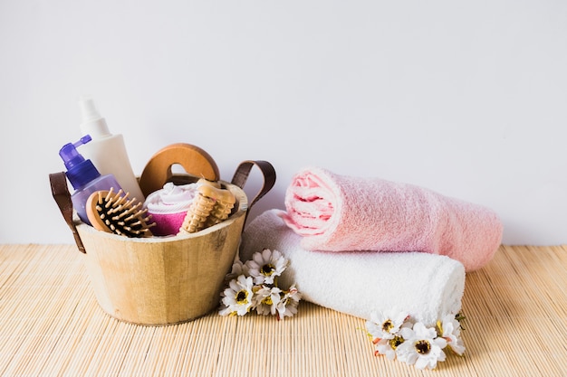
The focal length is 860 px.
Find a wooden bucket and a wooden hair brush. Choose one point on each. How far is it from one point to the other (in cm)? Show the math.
Wooden bucket: at (162, 260), depth ≈ 100.4 cm
Wooden hair brush: at (118, 214), depth ≈ 104.3 cm
Difference in the image plane ≈ 7.9 cm
Depth difference = 104.3 - 100.4 = 3.9 cm
Distance = √(difference in the image plane² + depth difference²) = √(7.9² + 3.9²) = 8.8 cm
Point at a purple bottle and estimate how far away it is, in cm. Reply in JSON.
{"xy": [84, 176], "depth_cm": 105.8}
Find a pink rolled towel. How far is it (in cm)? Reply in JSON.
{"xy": [387, 218], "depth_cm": 106.4}
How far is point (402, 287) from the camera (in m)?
1.031
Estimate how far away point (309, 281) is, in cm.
108.5
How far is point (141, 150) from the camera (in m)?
1.224
